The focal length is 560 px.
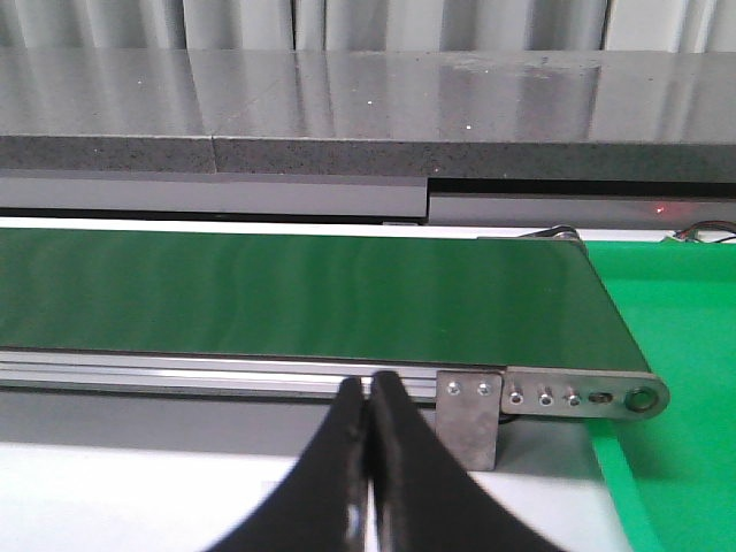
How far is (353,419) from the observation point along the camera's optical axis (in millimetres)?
93

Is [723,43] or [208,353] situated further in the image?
[723,43]

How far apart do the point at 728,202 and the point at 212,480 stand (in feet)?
1.808

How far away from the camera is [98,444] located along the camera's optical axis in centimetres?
34.1

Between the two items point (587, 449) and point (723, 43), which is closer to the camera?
point (587, 449)

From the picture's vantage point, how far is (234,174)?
596 mm

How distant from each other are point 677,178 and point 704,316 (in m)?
0.168

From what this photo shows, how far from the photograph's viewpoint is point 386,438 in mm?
87

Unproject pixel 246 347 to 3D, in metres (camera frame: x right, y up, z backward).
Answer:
(-0.064, -0.046, -0.308)

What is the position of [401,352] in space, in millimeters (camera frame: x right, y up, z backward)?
(20, -48, -303)

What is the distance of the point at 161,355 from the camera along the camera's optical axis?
30.5 centimetres

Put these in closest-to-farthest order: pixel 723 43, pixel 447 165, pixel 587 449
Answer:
1. pixel 587 449
2. pixel 447 165
3. pixel 723 43

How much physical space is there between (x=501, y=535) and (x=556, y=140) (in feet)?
1.770

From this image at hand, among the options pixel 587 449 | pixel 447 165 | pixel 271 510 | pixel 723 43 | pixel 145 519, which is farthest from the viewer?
pixel 723 43

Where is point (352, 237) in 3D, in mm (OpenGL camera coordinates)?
(-9, 19, -426)

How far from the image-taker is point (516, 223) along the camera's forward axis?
1.994 feet

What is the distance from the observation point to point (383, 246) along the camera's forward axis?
413 millimetres

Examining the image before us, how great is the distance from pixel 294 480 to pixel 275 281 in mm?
298

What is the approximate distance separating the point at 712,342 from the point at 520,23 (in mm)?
855

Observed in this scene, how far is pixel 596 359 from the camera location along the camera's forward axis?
0.969ft

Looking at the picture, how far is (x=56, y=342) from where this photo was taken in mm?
315

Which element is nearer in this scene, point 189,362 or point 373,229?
point 189,362

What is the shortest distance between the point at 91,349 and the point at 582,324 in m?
0.272
